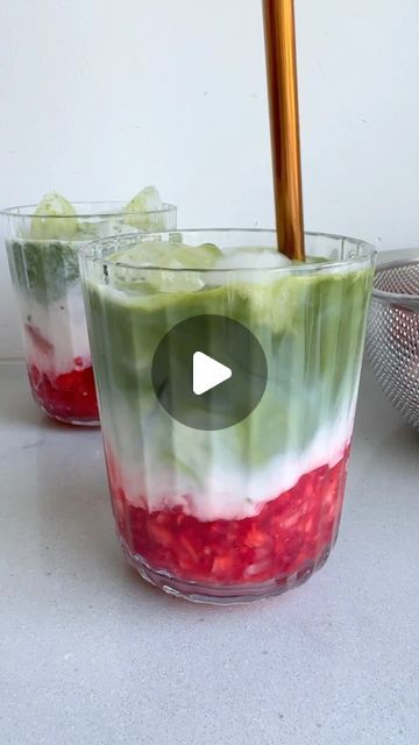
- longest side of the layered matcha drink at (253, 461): 10.3 cm
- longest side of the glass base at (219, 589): 5.2 cm
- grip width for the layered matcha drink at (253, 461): 7.1 cm
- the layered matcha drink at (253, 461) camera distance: 29.3 cm
